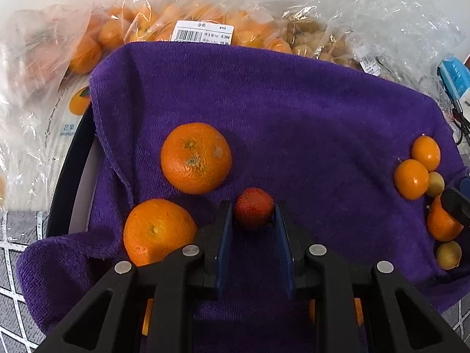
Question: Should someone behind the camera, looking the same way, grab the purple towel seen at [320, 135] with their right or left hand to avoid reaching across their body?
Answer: Right.

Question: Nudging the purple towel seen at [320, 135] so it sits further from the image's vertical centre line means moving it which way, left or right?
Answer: Right.

